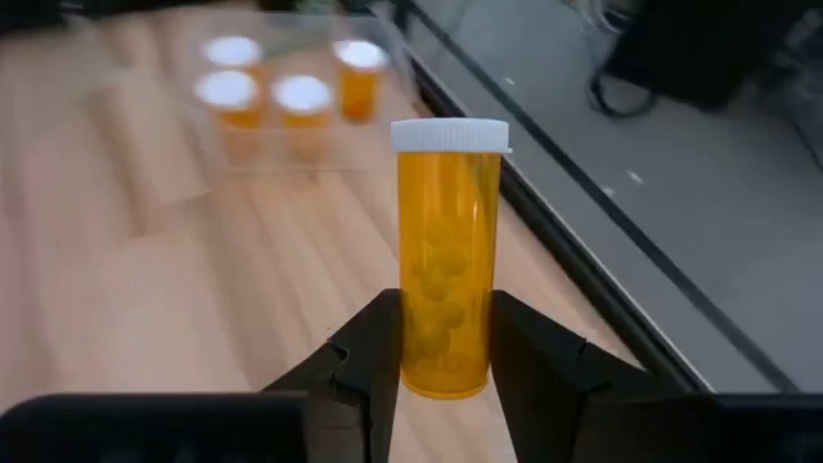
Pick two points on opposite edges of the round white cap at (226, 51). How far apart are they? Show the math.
Actual size ~ 5.1 cm
Edges: (203, 51), (261, 51)
Size in pixels = 261 - 203 = 58 px
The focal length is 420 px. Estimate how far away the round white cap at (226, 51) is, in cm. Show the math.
Depth = focal length * actual size / size in pixels = 420 * 5.1 / 58 = 36.9 cm
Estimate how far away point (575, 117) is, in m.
1.872
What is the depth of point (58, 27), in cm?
47.7
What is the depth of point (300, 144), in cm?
38.0
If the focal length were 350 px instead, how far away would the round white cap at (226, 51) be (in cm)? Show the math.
Depth = focal length * actual size / size in pixels = 350 * 5.1 / 58 = 30.8 cm
